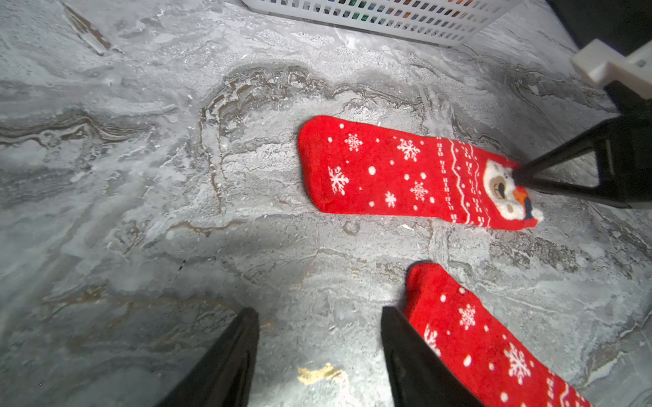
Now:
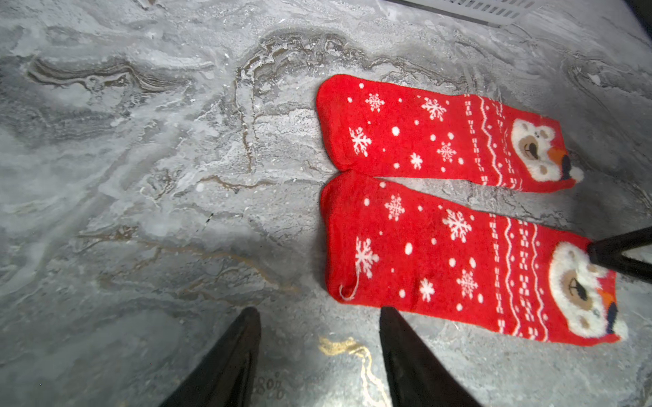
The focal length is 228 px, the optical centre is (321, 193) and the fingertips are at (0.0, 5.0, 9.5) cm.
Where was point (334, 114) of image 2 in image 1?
[315, 154]
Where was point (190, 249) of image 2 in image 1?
[164, 299]
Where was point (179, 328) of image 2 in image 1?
[156, 382]
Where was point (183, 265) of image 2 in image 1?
[158, 316]
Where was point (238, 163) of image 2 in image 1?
[208, 206]
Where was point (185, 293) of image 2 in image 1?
[161, 345]
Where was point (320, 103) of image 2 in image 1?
[301, 144]
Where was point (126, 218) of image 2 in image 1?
[94, 277]
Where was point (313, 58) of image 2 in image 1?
[277, 91]
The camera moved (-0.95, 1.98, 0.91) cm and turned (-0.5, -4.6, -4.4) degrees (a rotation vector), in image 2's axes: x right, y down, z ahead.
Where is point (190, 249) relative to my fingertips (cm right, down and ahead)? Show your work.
Match in image 1: (164, 299)
Lens distortion: small
With the camera's turn undone = (164, 299) rotated by (0.5, 4.6, 4.4) degrees = (183, 280)
Disparity in y = 280 - 249 = 31 px
Pixels from centre = 280 - 193 = 87 px
Depth = (focal length * move down - pixels from centre * move ahead) / disparity = (228 * 1.98 - 87 * 0.91) / 31 = (451.44 - 79.17) / 31 = 372.27 / 31 = 12.0 cm
Right of the camera ~ -6.9 cm
Down from the camera ~ 2.7 cm
From the fingertips = (right, down, depth) - fingertips = (-6.9, 2.7, 12.0) - (0.0, 5.0, 9.5) = (-6.9, -2.3, 2.5) cm
Is that point where the fingertips would close? no
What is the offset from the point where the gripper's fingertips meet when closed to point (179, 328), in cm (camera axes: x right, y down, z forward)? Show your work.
Match in image 1: (156, 382)
Lens distortion: small, but non-square pixels can throw off triangulation
Depth ~ 11.8 cm
Right of the camera ~ -7.4 cm
Down from the camera ~ 6.6 cm
From the fingertips = (right, down, depth) - fingertips = (-7.4, 6.6, 11.8) - (0.0, 5.0, 9.5) = (-7.4, 1.6, 2.3) cm
Is that point where the fingertips would close? no
